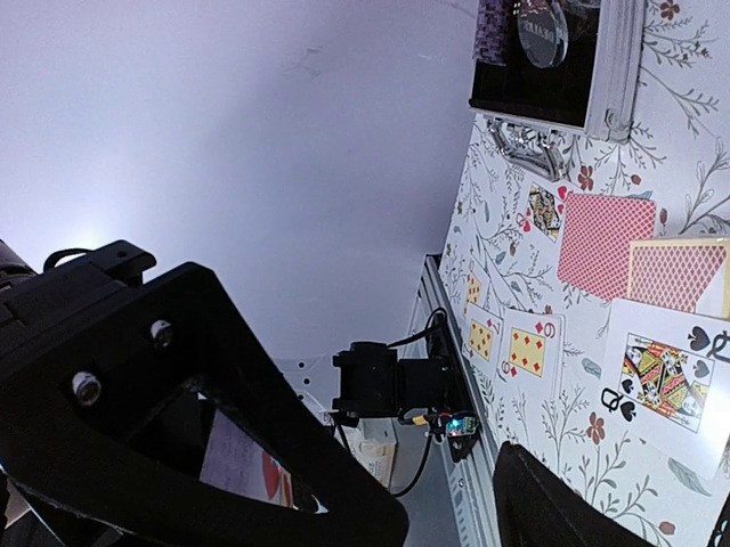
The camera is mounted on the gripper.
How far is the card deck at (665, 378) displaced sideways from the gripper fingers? 13.1 centimeters to the right to line up with the card deck at (665, 378).
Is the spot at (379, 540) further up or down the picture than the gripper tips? The spot at (379, 540) is further down in the picture.
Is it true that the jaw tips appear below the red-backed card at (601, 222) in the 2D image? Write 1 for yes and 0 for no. 1.
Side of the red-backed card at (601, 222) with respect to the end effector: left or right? Should be right.
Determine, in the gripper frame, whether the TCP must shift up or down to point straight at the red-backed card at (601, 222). To aim directly at the red-backed card at (601, 222), the end effector must shift, in its own frame, up.
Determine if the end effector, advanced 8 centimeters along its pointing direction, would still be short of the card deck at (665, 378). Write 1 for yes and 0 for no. 0
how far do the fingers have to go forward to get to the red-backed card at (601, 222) Something like 14.3 centimeters.
